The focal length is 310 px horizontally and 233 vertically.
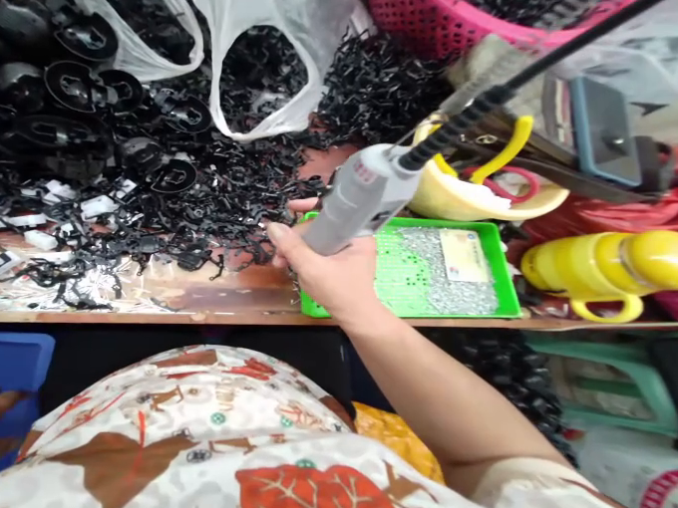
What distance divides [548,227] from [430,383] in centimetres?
35.5

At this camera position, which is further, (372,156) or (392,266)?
(392,266)

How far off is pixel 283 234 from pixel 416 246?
0.768ft

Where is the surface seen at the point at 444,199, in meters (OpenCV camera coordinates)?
(0.105, -0.078, 0.383)

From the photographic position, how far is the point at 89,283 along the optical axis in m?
0.263

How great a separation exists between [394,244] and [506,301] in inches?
5.95

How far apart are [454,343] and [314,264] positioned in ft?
2.654

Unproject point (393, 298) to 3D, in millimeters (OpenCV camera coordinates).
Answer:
(57, 68, 400)

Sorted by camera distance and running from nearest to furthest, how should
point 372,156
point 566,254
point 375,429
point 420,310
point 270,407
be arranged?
point 372,156, point 270,407, point 420,310, point 566,254, point 375,429

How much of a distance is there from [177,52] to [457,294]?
486mm

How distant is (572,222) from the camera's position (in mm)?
493

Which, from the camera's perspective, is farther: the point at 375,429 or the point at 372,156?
the point at 375,429

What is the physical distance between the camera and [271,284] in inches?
13.85

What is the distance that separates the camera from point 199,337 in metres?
0.465

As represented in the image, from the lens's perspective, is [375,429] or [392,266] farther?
[375,429]

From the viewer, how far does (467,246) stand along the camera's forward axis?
45.5 centimetres

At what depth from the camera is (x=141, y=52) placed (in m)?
0.255

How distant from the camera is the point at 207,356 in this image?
31.8 centimetres

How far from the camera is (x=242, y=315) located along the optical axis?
32.1cm

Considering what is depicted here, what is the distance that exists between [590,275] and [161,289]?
18.65 inches

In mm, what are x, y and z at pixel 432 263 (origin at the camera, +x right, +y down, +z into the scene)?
(106, 15, 435)

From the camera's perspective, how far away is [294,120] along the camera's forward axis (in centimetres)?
34.0

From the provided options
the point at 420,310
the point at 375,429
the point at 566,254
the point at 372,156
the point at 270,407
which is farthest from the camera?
the point at 375,429
